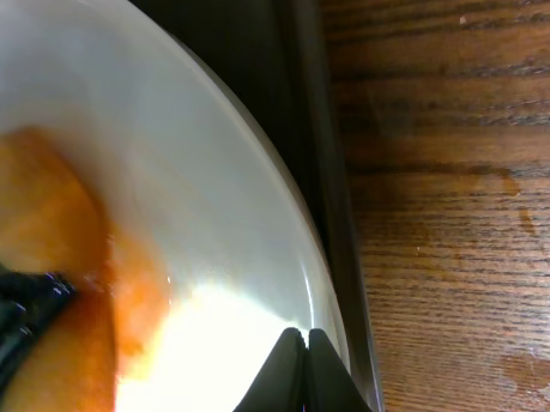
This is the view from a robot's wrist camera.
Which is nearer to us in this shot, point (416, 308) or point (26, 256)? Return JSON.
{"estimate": "point (416, 308)"}

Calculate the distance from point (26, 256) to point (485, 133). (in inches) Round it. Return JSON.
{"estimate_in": 5}

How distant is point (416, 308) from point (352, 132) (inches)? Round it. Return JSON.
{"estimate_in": 2}

